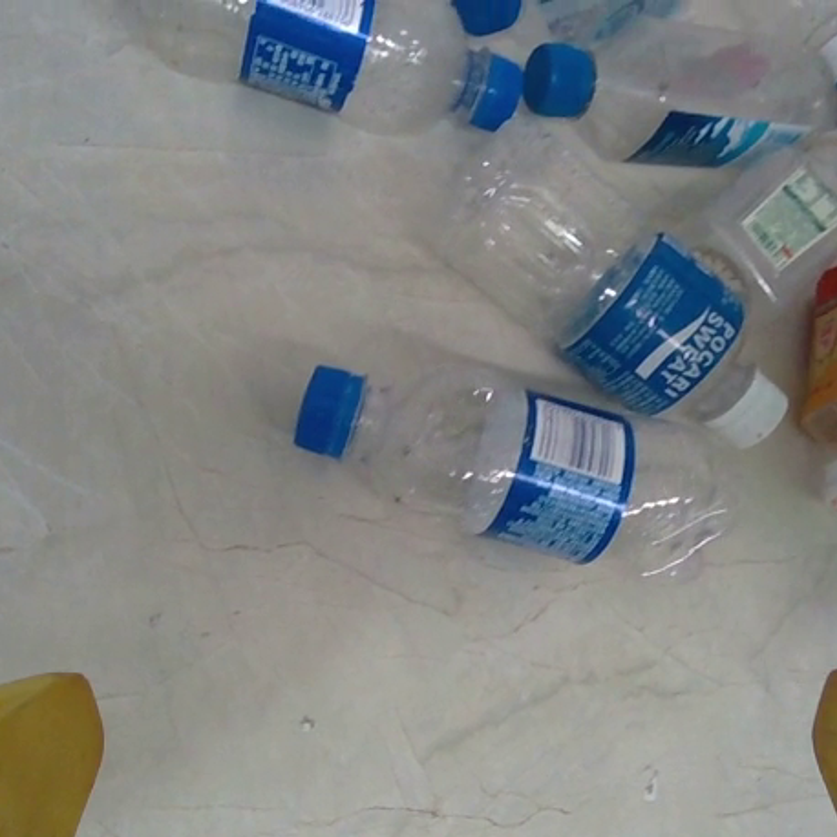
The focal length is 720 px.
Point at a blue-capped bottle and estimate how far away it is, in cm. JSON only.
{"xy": [390, 64], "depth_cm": 27.6}
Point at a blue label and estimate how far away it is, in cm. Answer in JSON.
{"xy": [563, 507], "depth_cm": 23.8}
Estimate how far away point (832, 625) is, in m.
0.330
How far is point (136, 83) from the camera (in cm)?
28.3
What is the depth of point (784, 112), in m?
0.350
